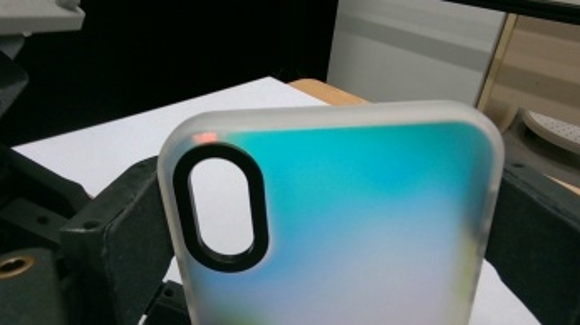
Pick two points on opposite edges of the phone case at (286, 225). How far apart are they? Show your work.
Physical span ≈ 6.9 cm
Edges: (170, 225), (488, 225)
Span in pixels = 488 − 170 = 318 px
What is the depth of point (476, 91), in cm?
138.0
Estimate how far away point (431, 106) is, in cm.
6.8
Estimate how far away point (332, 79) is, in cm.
188.5
